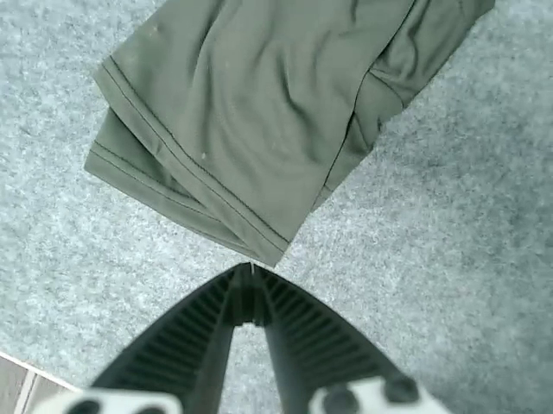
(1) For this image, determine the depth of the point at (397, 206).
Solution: approx. 9.5 inches
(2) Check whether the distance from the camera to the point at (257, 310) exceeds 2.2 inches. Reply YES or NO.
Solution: YES
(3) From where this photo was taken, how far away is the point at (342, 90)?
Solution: approx. 8.8 inches
